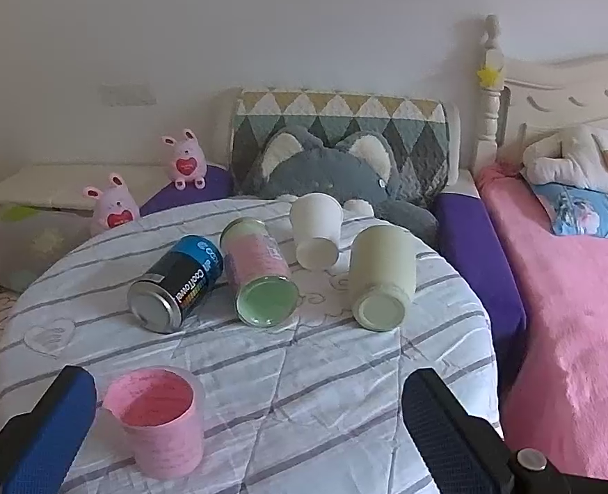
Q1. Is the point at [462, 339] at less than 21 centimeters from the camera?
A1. No

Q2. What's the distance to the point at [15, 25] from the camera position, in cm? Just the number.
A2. 143.5

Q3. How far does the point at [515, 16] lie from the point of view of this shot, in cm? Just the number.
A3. 110.8

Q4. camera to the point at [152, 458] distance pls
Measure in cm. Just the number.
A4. 25.6

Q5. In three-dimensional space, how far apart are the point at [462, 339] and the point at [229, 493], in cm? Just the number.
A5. 27.7

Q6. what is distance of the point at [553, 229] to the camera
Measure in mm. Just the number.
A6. 971

